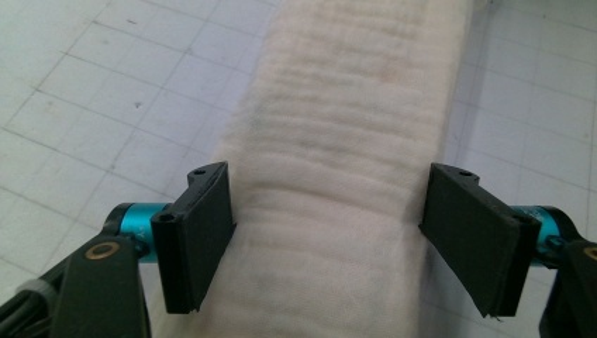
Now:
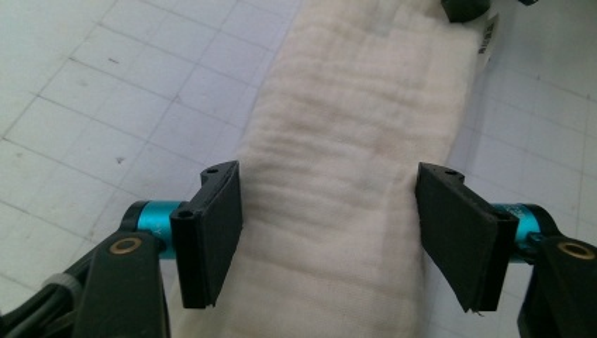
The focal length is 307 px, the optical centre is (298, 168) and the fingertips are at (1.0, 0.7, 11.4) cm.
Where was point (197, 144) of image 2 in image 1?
[207, 88]
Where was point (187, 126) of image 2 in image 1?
[199, 73]
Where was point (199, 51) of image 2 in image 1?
[208, 10]
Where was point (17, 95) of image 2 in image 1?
[48, 54]
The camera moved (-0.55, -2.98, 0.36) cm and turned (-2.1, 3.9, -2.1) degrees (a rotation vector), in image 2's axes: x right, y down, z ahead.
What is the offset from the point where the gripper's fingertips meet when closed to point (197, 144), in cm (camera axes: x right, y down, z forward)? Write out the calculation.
In image 1: (207, 88)
Lens distortion: small
Corrected for the turn = (207, 88) rotated by (2.1, -3.9, 2.1) degrees = (186, 70)
Parallax in y = 70 - 144 = -74 px
Pixels from centre = 70 - 168 = -98 px
Depth = (focal length * move down - pixels from centre * move ahead) / parallax = (307 * (-2.98) - (-98) * 0.36) / (-74) = (-914.86 - (-35.28)) / (-74) = -879.58 / (-74) = 11.9 cm
Right of the camera = (x - centre x) * depth / focal length = (197 - 298) * 11.9 / 307 = -3.9 cm
Down from the camera = (y - centre y) * depth / focal length = (144 - 168) * 11.9 / 307 = -0.9 cm
From the fingertips = (right, down, depth) - fingertips = (-3.9, -0.9, 11.9) - (1.0, 0.7, 11.4) = (-4.9, -1.6, 0.5) cm
Is that point where the fingertips would close? maybe
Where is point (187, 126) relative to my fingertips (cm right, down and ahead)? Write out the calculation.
In image 1: (199, 73)
Lens distortion: small
Corrected for the turn = (199, 73) rotated by (2.1, -3.9, 2.1) degrees = (178, 54)
Parallax in y = 54 - 126 = -72 px
Pixels from centre = 54 - 168 = -114 px
Depth = (focal length * move down - pixels from centre * move ahead) / parallax = (307 * (-2.98) - (-114) * 0.36) / (-72) = (-914.86 - (-41.04)) / (-72) = -873.82 / (-72) = 12.1 cm
Right of the camera = (x - centre x) * depth / focal length = (187 - 298) * 12.1 / 307 = -4.4 cm
Down from the camera = (y - centre y) * depth / focal length = (126 - 168) * 12.1 / 307 = -1.7 cm
From the fingertips = (right, down, depth) - fingertips = (-4.4, -1.7, 12.1) - (1.0, 0.7, 11.4) = (-5.4, -2.4, 0.7) cm
Is that point where the fingertips would close? no
